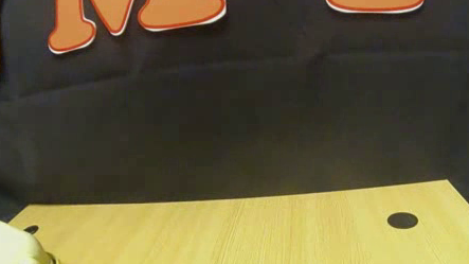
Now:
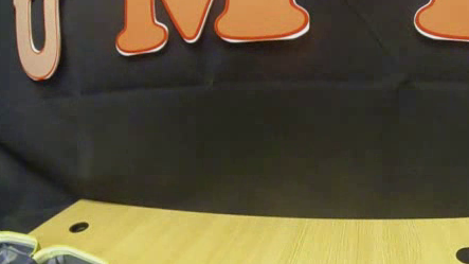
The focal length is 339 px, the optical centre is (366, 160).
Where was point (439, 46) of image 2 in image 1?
[352, 19]
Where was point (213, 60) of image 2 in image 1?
[138, 51]
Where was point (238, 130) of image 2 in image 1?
[166, 116]
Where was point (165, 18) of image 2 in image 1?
[93, 14]
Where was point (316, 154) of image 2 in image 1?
[240, 133]
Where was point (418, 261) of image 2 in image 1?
[350, 229]
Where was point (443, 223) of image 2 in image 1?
[372, 191]
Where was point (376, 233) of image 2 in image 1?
[308, 207]
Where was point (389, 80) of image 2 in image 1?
[303, 55]
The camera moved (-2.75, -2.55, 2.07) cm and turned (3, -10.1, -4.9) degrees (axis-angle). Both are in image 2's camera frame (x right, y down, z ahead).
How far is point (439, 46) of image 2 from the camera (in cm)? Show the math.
Same point in image 1: (352, 19)
Lens distortion: too large to triangulate
Depth by eye ≈ 48.1 cm
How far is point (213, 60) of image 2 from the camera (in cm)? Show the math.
Same point in image 1: (138, 51)
Lens distortion: too large to triangulate
Depth by eye ≈ 48.1 cm
